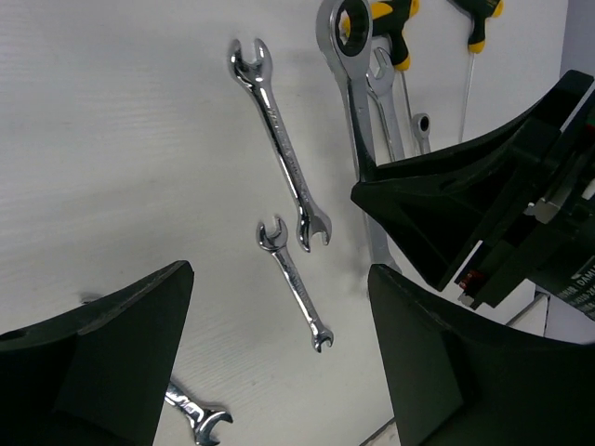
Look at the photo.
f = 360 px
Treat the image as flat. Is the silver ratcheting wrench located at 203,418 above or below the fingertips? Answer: Below.
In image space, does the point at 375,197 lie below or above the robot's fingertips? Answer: Above.
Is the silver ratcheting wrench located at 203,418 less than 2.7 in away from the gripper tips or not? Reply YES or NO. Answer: NO.
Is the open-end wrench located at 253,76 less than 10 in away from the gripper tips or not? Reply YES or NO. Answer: YES.
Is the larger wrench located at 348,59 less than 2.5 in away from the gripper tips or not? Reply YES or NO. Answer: NO.
